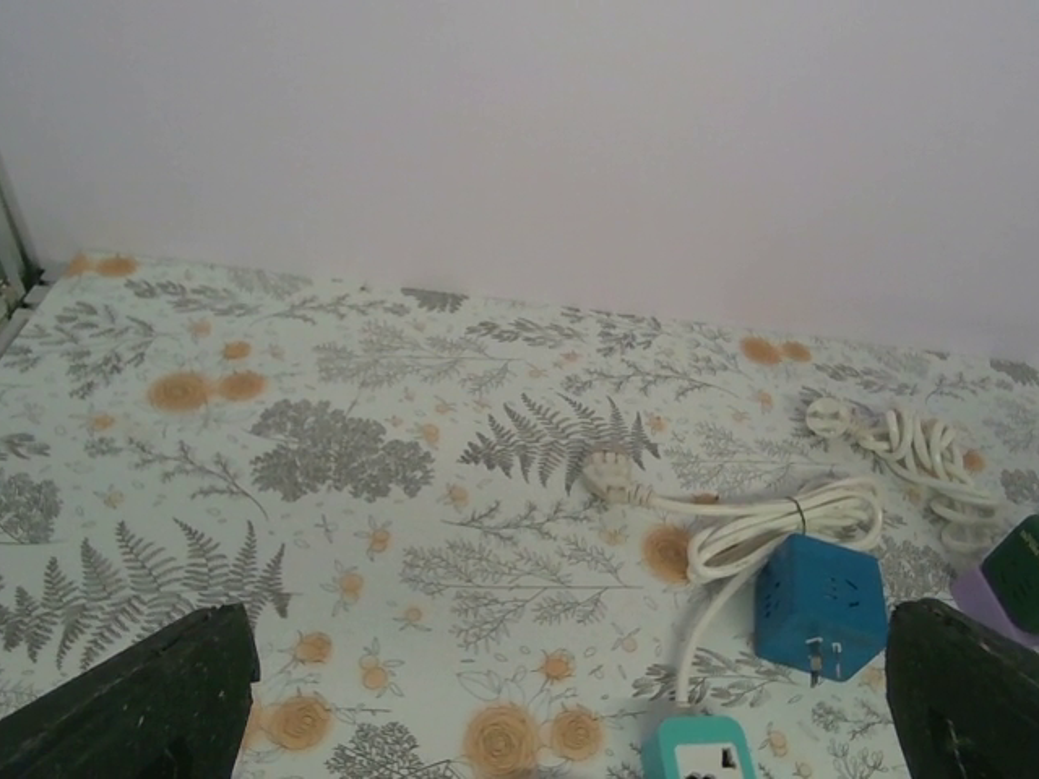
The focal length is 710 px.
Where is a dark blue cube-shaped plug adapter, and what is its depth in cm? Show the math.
Position in the image: (820, 588)
Edge pixels: (802, 670), (841, 547)
Size in the image = √((841 - 802)² + (670 - 547)²) = 129 px
Real size ≈ 7.8 cm
Distance = focal length × real size / size in the image = 710 × 7.8 / 129 = 42.9 cm
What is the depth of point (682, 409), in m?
0.590
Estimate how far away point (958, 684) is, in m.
0.077
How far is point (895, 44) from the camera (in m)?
0.504
